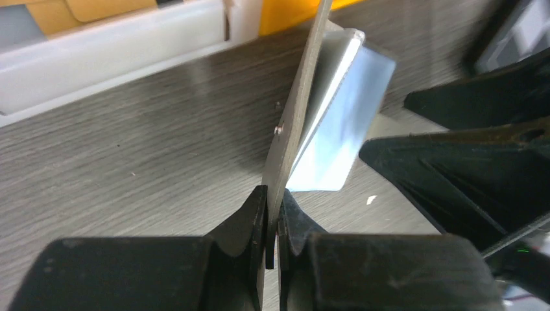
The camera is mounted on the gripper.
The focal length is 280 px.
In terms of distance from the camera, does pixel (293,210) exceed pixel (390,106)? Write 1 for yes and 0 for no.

0

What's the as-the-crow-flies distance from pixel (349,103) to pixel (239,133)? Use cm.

7.1 centimetres

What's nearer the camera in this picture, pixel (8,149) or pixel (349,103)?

Pixel (8,149)

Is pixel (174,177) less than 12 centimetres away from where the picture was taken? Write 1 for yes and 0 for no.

0

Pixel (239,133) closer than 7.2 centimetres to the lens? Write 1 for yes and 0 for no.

0

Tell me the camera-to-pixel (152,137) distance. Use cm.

15.6 centimetres

